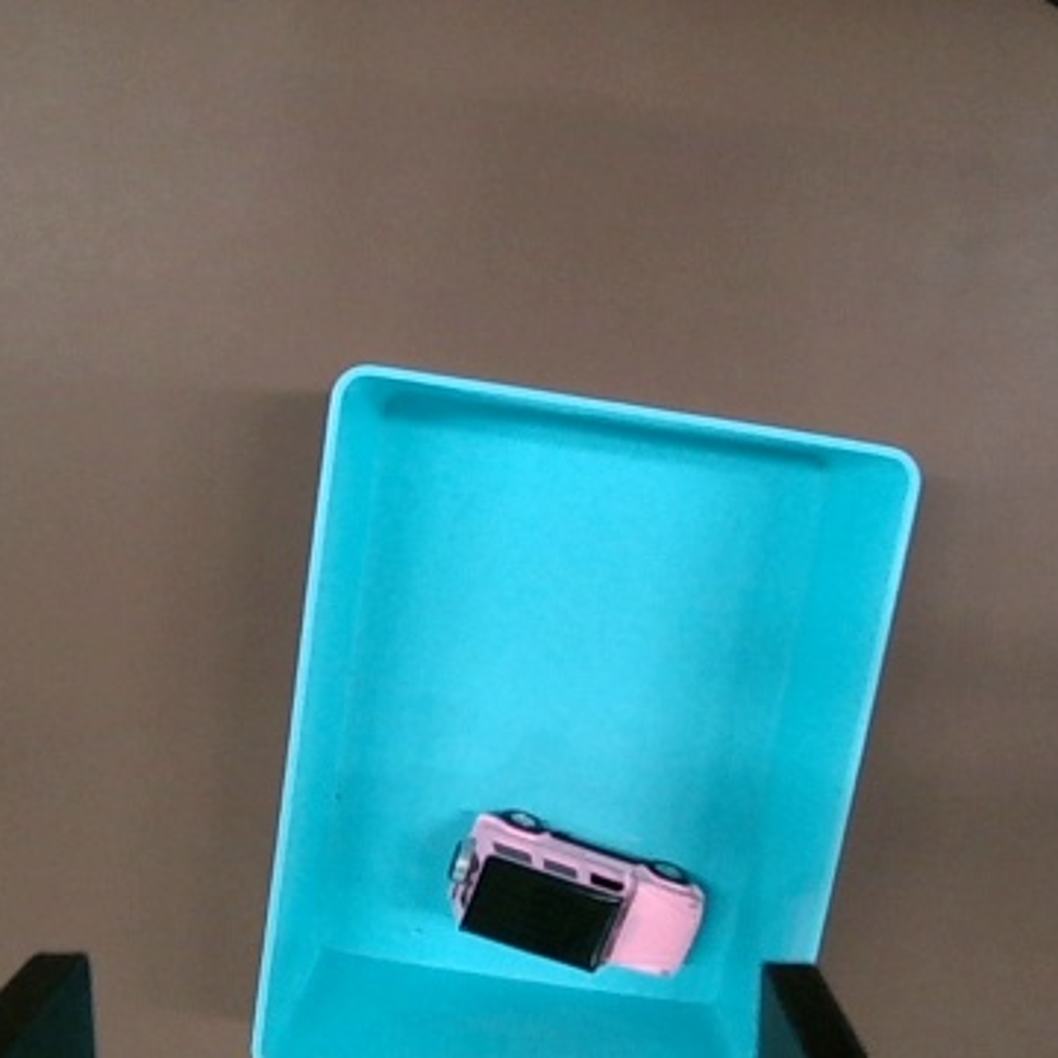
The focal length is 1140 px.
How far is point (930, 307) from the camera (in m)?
0.537
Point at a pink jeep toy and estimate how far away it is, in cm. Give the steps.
Position in the image: (556, 897)
Edges: (453, 858), (693, 936)
Span in the image = sqrt((693 - 453)**2 + (936 - 858)**2) = 252 px
Actual span ~ 12.4 cm
Distance = focal length * actual span / span in the image = 1140 * 12.4 / 252 = 56.1 cm
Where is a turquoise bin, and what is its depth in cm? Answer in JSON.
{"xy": [598, 612], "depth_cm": 56.3}
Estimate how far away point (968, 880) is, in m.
0.586
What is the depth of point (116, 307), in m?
0.543
